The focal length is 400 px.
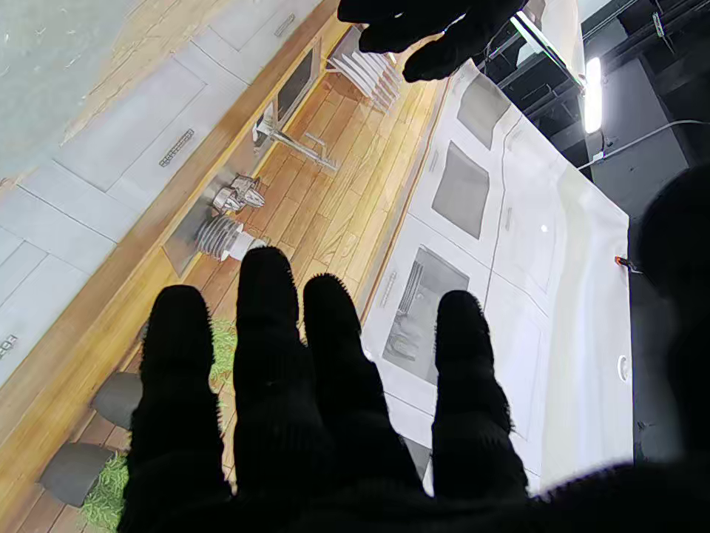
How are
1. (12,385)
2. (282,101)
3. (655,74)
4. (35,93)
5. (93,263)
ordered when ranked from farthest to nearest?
1. (655,74)
2. (282,101)
3. (93,263)
4. (12,385)
5. (35,93)

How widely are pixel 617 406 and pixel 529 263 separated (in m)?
0.372

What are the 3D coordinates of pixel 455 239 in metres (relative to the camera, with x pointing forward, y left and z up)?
(0.787, -0.197, 0.053)

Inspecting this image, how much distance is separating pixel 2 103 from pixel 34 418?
1.021ft

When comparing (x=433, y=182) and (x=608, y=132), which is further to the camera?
(x=608, y=132)

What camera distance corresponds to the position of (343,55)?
2.670 ft

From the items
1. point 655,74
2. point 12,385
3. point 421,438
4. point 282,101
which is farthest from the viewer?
point 655,74

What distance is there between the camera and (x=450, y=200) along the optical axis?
32.28 inches

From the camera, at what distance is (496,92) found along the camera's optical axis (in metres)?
1.071

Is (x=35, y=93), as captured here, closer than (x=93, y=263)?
Yes

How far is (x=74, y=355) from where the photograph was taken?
1.493 feet

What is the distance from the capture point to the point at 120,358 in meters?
0.475

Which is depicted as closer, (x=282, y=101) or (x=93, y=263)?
(x=93, y=263)

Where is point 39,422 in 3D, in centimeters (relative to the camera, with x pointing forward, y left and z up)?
(42.3, 33.1, -16.3)

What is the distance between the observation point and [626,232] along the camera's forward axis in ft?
3.966

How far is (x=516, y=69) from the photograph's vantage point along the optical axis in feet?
13.152

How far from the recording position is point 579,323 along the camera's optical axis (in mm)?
911

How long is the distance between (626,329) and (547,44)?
1466 millimetres

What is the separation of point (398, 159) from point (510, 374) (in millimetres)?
453

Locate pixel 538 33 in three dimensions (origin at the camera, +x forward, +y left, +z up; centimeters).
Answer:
(183.5, -84.5, 107.0)

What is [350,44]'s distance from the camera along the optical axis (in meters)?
0.835

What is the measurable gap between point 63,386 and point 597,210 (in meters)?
1.284

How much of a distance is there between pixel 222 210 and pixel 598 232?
1013mm
